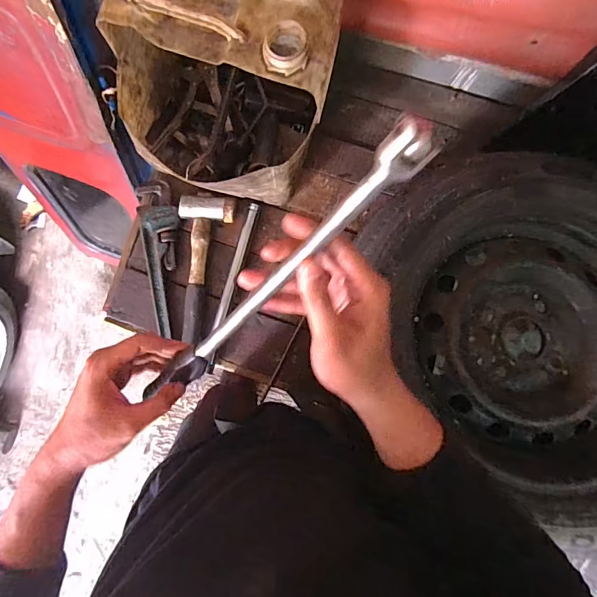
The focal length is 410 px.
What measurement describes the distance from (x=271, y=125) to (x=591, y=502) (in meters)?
0.67

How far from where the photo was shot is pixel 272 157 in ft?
2.09

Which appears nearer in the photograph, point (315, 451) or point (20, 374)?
point (315, 451)

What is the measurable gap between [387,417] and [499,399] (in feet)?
1.18

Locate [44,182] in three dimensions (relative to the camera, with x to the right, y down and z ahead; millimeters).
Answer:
(-625, -285, 939)

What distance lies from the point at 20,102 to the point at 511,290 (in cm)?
86.5

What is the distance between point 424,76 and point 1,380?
1.57 metres

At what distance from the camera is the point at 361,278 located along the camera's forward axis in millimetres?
296

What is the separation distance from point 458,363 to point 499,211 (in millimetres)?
224

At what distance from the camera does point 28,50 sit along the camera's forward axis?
1.724ft

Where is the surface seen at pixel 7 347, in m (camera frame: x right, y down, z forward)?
(-0.988, 0.165, 1.348)

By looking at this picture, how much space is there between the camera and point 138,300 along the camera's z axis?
0.73m

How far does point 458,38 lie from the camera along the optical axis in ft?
1.92

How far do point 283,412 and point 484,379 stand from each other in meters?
0.30

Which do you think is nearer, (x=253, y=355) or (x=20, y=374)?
(x=253, y=355)

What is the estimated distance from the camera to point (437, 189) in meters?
0.57

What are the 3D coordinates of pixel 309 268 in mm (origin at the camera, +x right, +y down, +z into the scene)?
(7, -22, 289)

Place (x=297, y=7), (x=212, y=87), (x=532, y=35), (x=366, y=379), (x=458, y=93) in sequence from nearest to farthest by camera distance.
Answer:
(x=366, y=379)
(x=297, y=7)
(x=532, y=35)
(x=212, y=87)
(x=458, y=93)

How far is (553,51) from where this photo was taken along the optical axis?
57.4 cm

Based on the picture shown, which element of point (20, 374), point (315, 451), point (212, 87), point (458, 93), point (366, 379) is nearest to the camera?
point (366, 379)

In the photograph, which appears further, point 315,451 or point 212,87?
point 212,87

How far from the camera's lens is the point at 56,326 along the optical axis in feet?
4.69

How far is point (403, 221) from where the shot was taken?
1.868 ft
